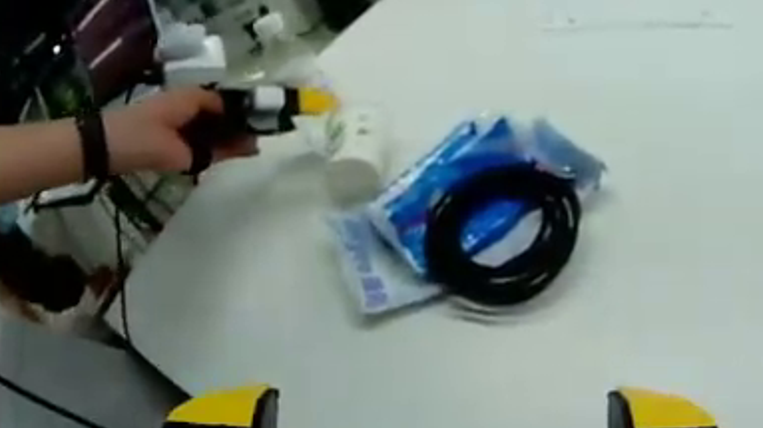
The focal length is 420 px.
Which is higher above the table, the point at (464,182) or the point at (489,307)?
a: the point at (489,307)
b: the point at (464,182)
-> b
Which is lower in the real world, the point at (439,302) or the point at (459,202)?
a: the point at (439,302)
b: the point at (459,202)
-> a
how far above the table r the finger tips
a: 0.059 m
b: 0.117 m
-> b
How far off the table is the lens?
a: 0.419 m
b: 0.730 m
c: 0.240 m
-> c
